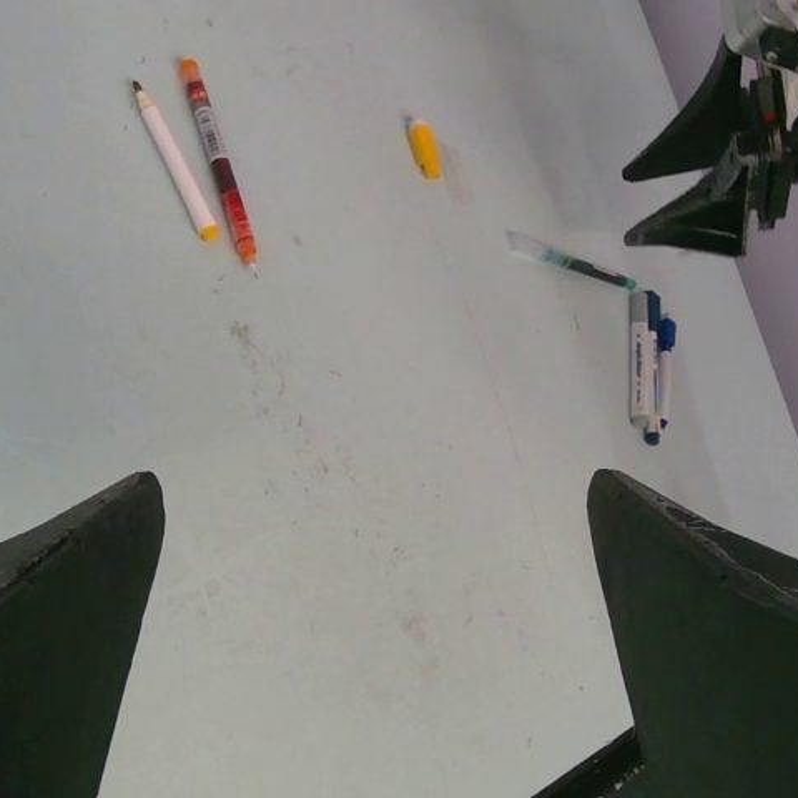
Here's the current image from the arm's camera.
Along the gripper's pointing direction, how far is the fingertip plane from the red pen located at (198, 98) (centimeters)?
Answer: 27.6 cm more.
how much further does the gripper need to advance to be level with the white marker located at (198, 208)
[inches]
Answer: Approximately 8.5 in.
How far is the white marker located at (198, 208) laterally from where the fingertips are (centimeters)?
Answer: About 9.0 cm left.
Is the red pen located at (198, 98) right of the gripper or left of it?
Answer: Left.
